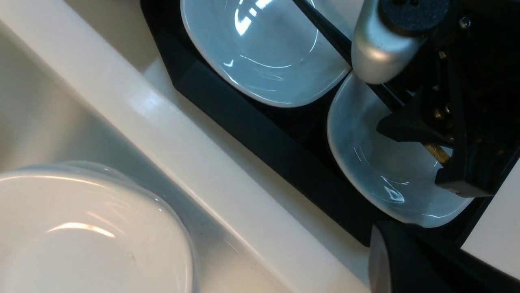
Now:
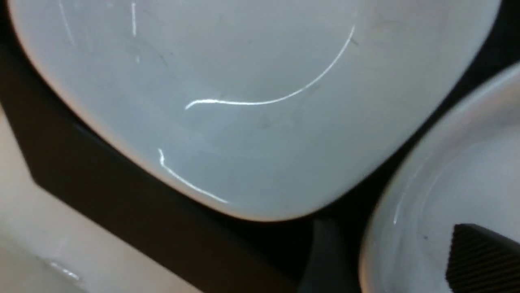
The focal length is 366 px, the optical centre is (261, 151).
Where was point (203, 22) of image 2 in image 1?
[250, 32]
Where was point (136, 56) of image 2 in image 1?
[222, 40]
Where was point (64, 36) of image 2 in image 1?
[198, 25]
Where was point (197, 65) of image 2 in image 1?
[246, 49]
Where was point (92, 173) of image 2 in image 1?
[203, 83]
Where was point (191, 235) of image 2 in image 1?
[247, 116]
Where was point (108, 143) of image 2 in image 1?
[211, 69]
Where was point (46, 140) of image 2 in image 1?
[184, 67]
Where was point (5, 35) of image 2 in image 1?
[169, 26]
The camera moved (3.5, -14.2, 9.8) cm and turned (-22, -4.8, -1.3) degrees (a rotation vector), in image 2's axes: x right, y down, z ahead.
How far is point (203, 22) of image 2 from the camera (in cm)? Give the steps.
Match in image 1: (250, 32)
Lens distortion: small
Corrected for the turn = (250, 32) rotated by (22, 4.8, 1.3) degrees = (287, -157)
Disparity in y = -157 - 22 = -179 px
Pixels from centre = -157 - 151 = -308 px
Depth = (focal length × move down - pixels from centre × move ahead) / disparity = (366 × (-14.2) - (-308) × 9.8) / (-179) = (-5197.2 - (-3018.4)) / (-179) = -2178.8 / (-179) = 12.2 cm
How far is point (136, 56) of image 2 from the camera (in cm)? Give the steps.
Match in image 1: (222, 40)
Lens distortion: small
Corrected for the turn = (222, 40) rotated by (22, 4.8, 1.3) degrees = (253, -143)
Disparity in y = -143 - 56 = -199 px
Pixels from centre = -143 - 151 = -294 px
Depth = (focal length × move down - pixels from centre × move ahead) / disparity = (366 × (-14.2) - (-294) × 9.8) / (-199) = (-5197.2 - (-2881.2)) / (-199) = -2316 / (-199) = 11.6 cm
